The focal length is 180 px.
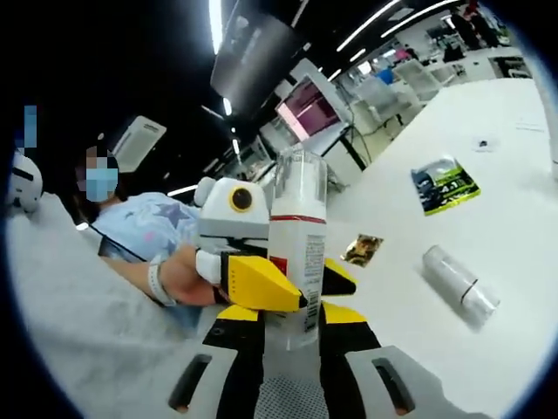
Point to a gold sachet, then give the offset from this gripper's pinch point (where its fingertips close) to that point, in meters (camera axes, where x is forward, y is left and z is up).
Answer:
(363, 250), offset (0.178, -0.117, 0.000)

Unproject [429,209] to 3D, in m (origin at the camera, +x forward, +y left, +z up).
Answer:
(0.247, -0.234, 0.015)

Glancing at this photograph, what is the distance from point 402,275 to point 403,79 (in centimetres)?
208.7

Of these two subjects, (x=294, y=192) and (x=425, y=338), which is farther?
(x=425, y=338)

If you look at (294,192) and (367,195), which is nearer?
(294,192)

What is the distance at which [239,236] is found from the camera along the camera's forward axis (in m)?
0.181

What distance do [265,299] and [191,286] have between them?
14.8 centimetres

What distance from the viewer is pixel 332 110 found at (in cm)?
56.3

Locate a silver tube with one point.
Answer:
(459, 285)

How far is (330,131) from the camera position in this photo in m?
0.620

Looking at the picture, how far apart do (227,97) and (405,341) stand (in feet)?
3.679

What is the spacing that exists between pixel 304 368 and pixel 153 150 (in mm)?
3547

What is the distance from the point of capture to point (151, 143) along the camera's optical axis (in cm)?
210.0

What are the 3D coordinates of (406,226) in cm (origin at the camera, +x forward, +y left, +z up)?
(26.6, -19.5, -1.3)

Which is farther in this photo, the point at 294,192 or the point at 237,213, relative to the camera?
the point at 237,213

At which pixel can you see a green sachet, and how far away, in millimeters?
(445, 184), 242 millimeters

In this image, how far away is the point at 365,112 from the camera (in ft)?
8.435

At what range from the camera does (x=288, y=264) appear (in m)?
0.093

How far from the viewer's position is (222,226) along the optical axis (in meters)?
0.170

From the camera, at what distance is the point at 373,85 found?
76.22 inches
